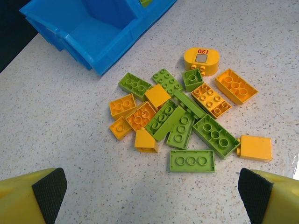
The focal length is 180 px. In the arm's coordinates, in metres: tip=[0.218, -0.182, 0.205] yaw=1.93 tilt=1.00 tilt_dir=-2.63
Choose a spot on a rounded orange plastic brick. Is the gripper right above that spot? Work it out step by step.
Rounded orange plastic brick: at (201, 65)
Going straight down, the gripper lands at: (183, 200)
Error right in the picture ≈ 0.052 m
Error up in the picture ≈ 0.213 m
Picture right, in the arm's axes = (cos(yaw), sin(yaw)) = (cos(1.93), sin(1.93)) = (-0.352, 0.936)
Picture up, in the arm's axes = (-sin(yaw), cos(yaw)) = (-0.936, -0.352)
Move = error right × picture right + error up × picture up = 0.052 × (-0.352, 0.936) + 0.213 × (-0.936, -0.352) = (-0.218, -0.026) m
Target = tip + move = (0.218, -0.182) + (-0.218, -0.026) = (0.000, -0.208) m
Distance to move = √((-0.218)² + (-0.026)²) = 0.220 m
Lined up (within 0.02 m)? 0.220 ≥ 0.02, so no
